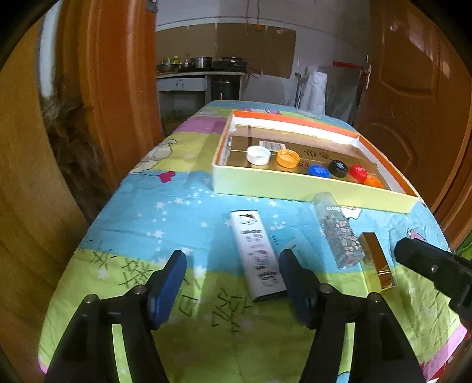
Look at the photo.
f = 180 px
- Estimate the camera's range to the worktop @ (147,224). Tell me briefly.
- In camera coordinates, the worktop @ (147,224) has a depth of 15.1 cm.
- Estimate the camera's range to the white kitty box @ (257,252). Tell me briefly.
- In camera coordinates, the white kitty box @ (257,252) has a depth of 13.0 cm.
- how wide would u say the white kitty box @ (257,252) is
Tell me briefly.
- The width across the white kitty box @ (257,252) works out to 2.6 cm.
